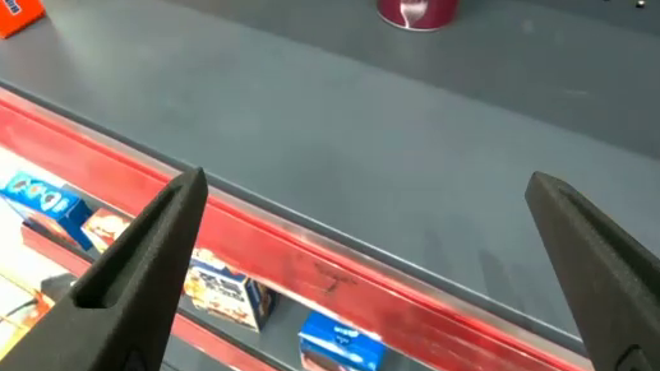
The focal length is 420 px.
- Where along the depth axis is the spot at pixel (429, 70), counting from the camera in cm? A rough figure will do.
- From the lens, the spot at pixel (429, 70) is about 27 cm away.
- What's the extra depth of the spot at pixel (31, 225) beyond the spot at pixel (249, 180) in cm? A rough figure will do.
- Relative to the camera, the spot at pixel (31, 225) is deeper than the spot at pixel (249, 180) by 43 cm.
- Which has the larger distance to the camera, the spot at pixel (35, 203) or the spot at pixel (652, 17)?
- Ranking the spot at pixel (35, 203) and the spot at pixel (652, 17) by depth, the farther comes out as the spot at pixel (35, 203).
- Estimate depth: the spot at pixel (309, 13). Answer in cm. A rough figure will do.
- The scene depth at the spot at pixel (309, 13) is 31 cm.
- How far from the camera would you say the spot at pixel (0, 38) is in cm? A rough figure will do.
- The spot at pixel (0, 38) appears at a camera distance of 29 cm.
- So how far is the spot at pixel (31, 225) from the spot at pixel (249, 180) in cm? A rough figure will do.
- The straight-line distance between the spot at pixel (31, 225) and the spot at pixel (249, 180) is 61 cm.
